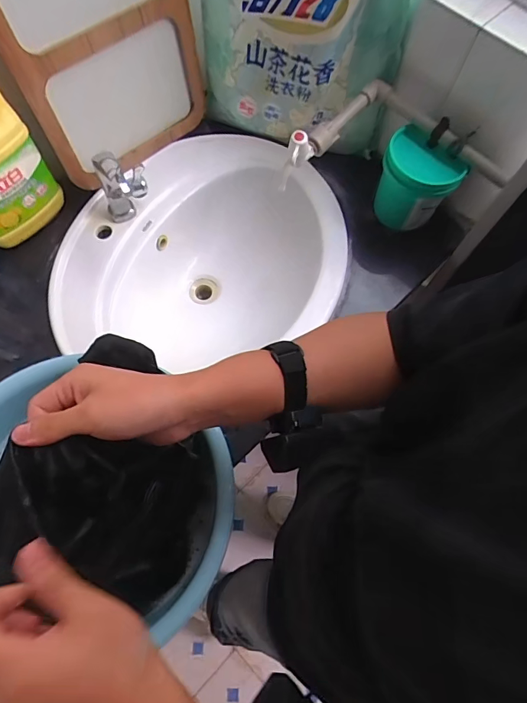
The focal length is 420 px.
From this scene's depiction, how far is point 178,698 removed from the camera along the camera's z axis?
25.3 cm

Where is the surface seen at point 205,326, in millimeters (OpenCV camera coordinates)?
(-117, -50, 844)

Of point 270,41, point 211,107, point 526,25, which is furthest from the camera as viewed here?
point 211,107

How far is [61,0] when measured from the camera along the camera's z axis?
67.6cm

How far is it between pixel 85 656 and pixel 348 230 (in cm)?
71.6

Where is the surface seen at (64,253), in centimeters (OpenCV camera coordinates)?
(-33.4, -16.4, 70.5)

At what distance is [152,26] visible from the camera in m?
0.619

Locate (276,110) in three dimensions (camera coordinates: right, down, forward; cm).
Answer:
(2.4, -42.7, 74.4)

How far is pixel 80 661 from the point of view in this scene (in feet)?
0.772

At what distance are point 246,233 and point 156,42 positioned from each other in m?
0.324

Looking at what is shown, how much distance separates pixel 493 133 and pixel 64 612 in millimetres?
755

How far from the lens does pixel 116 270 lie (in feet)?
2.391

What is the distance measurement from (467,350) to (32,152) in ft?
2.170

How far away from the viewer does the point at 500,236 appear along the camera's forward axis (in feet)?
2.239

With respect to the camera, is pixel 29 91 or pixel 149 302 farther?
pixel 149 302

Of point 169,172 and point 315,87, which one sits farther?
point 169,172

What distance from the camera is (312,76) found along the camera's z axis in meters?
0.676

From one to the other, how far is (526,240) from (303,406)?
22.23 inches

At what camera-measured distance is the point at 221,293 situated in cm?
85.6

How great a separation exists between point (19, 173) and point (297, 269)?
498 mm

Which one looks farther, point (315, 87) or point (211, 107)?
point (211, 107)

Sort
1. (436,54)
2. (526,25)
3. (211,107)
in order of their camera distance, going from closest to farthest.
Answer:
(526,25), (436,54), (211,107)

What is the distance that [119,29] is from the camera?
23.37 inches
